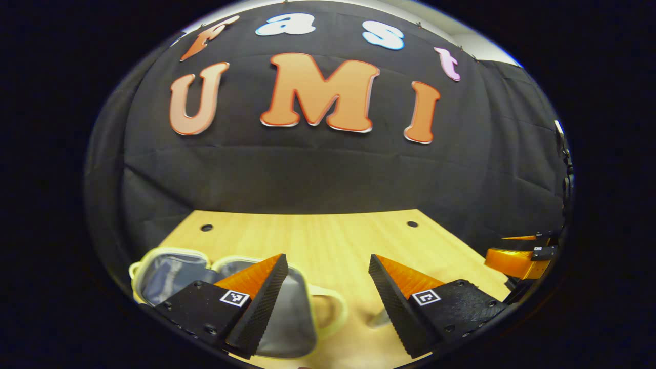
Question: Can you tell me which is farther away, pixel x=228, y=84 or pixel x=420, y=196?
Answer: pixel x=420, y=196

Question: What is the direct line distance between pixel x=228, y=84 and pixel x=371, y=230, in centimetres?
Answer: roughly 82.5 centimetres

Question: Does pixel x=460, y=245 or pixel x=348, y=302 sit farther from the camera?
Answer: pixel x=460, y=245

